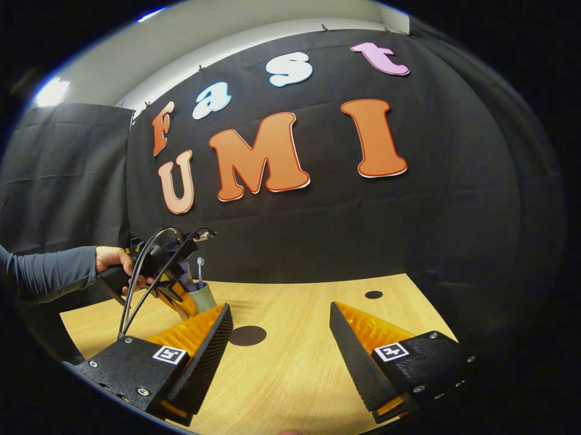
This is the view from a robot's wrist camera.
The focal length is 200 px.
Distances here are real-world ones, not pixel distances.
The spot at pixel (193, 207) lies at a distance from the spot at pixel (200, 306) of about 0.550 meters.
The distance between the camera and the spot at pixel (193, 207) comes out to 0.784 meters.
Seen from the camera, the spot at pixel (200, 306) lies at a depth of 0.371 meters.
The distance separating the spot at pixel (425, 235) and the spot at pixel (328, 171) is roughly 0.392 meters.
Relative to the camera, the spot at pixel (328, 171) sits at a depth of 0.578 meters.
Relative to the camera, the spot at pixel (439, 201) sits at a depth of 0.478 meters.
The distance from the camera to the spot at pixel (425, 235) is 0.512 meters.
